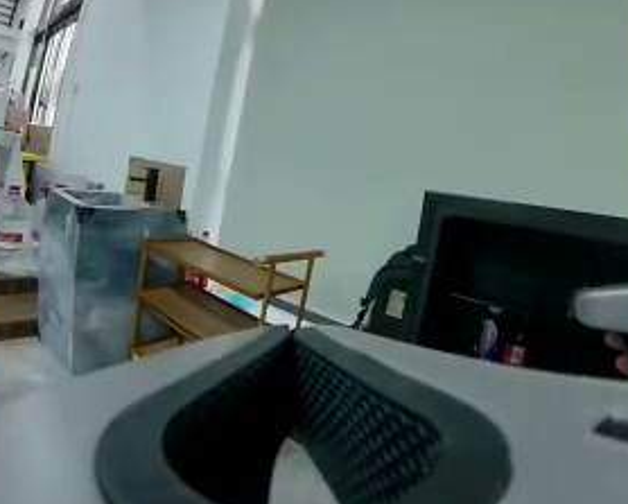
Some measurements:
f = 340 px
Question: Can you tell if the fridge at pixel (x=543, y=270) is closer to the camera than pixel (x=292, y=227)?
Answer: Yep

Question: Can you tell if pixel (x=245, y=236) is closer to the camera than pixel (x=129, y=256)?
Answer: Nope

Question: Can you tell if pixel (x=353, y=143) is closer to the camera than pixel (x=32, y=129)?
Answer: Yep

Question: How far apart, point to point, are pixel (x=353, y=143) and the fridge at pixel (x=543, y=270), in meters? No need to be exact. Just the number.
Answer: 0.9

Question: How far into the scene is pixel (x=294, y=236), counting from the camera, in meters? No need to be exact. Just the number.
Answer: 1.5

